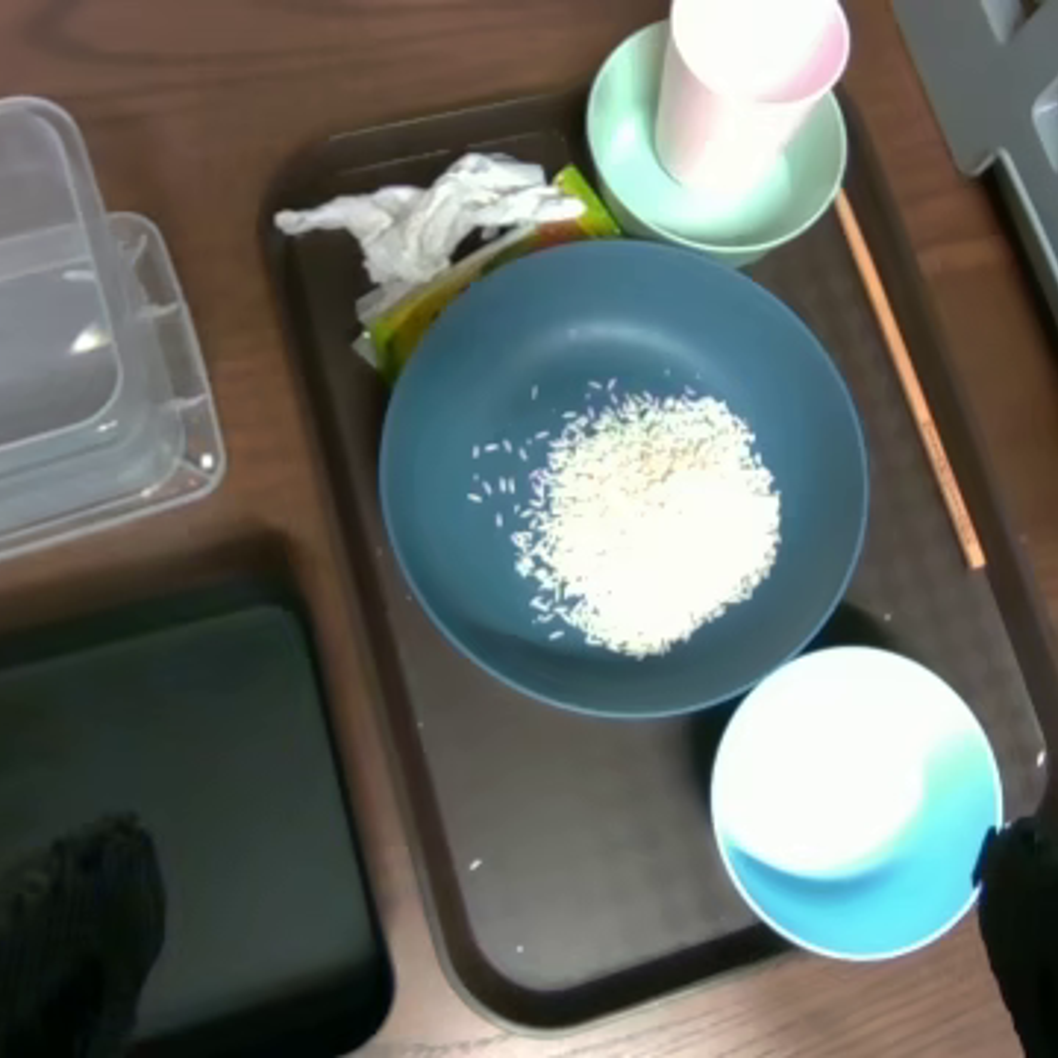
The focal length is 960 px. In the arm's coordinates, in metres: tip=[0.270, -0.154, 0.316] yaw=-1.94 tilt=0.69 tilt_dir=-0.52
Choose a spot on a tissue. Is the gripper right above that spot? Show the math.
Tissue: pixel (421, 218)
Where the gripper would land: (474, 779)
Offset right in the image ≈ -0.031 m
Offset up in the image ≈ 0.235 m
Image right, in the arm's axes = (cos(yaw), sin(yaw)) = (cos(-1.94), sin(-1.94)) = (-0.361, -0.933)
Image up, in the arm's axes = (-sin(yaw), cos(yaw)) = (0.933, -0.361)
Move = offset right × image right + offset up × image up = -0.031 × (-0.361, -0.933) + 0.235 × (0.933, -0.361) = (0.230, -0.056) m
Goal = tip + move = (0.270, -0.154) + (0.230, -0.056) = (0.500, -0.210) m
Distance to move = √(0.230² + (-0.056)²) = 0.237 m
Lined up (within 0.02 m)? 0.237 ≥ 0.02, so no
